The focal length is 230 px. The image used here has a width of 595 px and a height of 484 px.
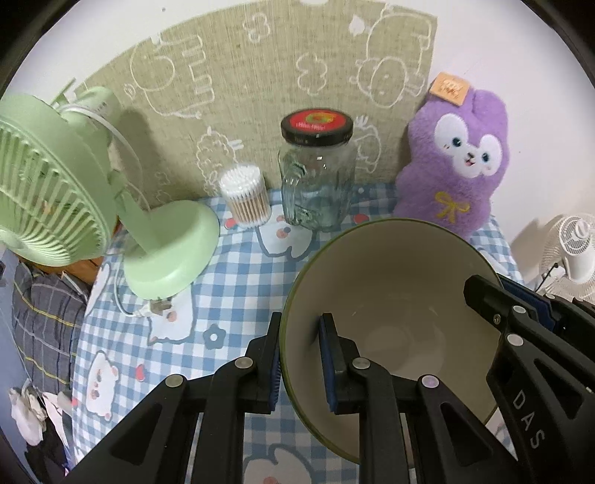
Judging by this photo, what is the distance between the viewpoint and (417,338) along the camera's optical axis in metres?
0.14

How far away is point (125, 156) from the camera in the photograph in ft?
0.85

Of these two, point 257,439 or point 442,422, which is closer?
point 442,422

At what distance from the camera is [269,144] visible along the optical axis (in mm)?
278

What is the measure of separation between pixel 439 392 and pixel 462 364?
0.07 metres

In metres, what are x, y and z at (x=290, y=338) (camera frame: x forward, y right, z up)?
(0.094, -0.004, -0.034)

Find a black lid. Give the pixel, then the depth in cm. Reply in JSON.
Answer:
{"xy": [317, 135], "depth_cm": 17.9}

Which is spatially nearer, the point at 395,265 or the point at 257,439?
the point at 395,265

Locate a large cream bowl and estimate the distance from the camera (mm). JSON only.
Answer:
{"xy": [394, 298], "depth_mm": 142}

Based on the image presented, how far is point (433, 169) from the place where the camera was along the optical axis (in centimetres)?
20.8

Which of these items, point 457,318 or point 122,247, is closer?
point 457,318

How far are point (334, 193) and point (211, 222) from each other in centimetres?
17.8

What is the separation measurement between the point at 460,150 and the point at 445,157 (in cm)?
2.0

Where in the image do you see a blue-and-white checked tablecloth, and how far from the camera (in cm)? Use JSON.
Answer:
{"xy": [231, 298], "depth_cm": 25.5}

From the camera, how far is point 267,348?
3.45 inches

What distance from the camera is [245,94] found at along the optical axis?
214 millimetres

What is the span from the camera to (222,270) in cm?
27.4

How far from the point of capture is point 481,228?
0.28 meters

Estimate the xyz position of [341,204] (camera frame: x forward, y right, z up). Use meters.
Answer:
(0.264, 0.050, 0.066)

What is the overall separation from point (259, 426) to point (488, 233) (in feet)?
1.33

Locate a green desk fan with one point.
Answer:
[74, 208]
